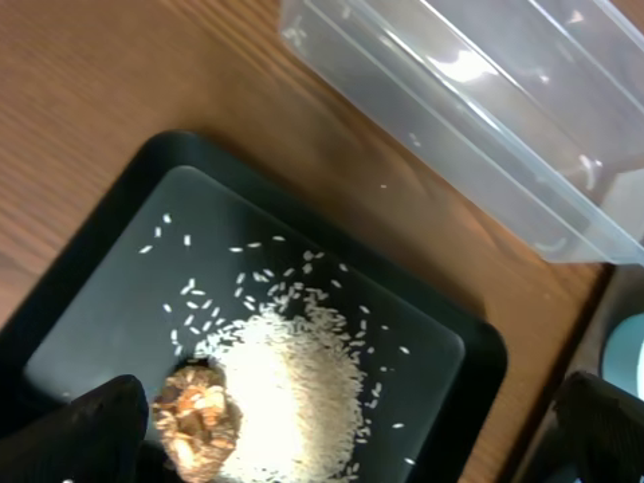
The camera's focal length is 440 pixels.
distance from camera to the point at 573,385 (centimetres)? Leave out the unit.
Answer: 8.8
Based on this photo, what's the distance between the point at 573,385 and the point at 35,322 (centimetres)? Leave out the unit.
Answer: 25.9
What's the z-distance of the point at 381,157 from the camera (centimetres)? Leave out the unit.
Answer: 32.7
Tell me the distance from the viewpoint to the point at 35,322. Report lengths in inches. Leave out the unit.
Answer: 9.6
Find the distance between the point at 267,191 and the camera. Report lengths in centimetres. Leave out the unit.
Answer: 28.6
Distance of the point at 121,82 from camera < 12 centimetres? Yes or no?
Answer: no
